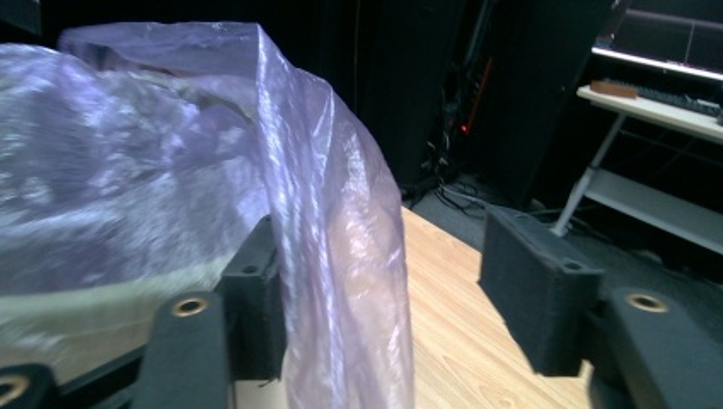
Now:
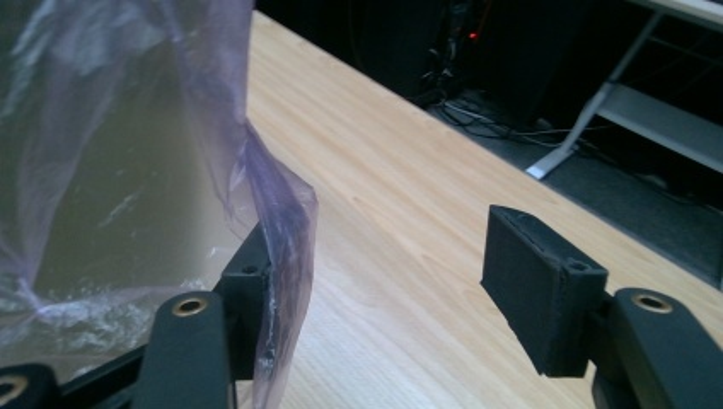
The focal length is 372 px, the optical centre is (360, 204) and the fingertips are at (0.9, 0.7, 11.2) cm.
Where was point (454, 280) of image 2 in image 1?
[470, 377]
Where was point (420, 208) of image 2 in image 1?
[437, 314]
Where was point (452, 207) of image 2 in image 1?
[463, 311]
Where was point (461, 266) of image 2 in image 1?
[475, 364]
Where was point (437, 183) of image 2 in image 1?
[449, 289]
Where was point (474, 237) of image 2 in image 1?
[484, 338]
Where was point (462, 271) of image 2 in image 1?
[476, 369]
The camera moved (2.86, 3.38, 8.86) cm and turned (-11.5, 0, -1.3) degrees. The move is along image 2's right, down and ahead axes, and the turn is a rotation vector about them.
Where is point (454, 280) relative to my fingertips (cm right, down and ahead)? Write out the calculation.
Same point in image 1: (470, 377)
Lens distortion: small, but the point shifts too little to triangulate reliably
Depth by eye ~ 26.7 cm
Right of the camera = (x - centre x) * depth / focal length = (454 - 360) * 26.7 / 372 = 6.7 cm
Down from the camera = (y - centre y) * depth / focal length = (280 - 204) * 26.7 / 372 = 5.5 cm
From the fingertips = (right, down, depth) - fingertips = (6.7, 5.5, 26.7) - (0.9, 0.7, 11.2) = (5.8, 4.8, 15.5) cm
Between the fingers? no
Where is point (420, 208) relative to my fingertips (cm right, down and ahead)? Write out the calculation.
Same point in image 1: (437, 314)
Lens distortion: small
Without the rotation = (437, 314) rotated by (11.5, 0, 1.3) degrees = (432, 238)
Parallax in y = 238 - 208 = 30 px
Pixels from centre = 238 - 204 = 34 px
Depth = (focal length * move down - pixels from centre * move ahead) / parallax = (372 * 3.38 - 34 * 8.86) / 30 = (1257.36 - 301.24) / 30 = 956.12 / 30 = 31.9 cm
Right of the camera = (x - centre x) * depth / focal length = (420 - 360) * 31.9 / 372 = 5.1 cm
Down from the camera = (y - centre y) * depth / focal length = (208 - 204) * 31.9 / 372 = 0.3 cm
From the fingertips = (right, down, depth) - fingertips = (5.1, 0.3, 31.9) - (0.9, 0.7, 11.2) = (4.2, -0.4, 20.7) cm
Between the fingers? no
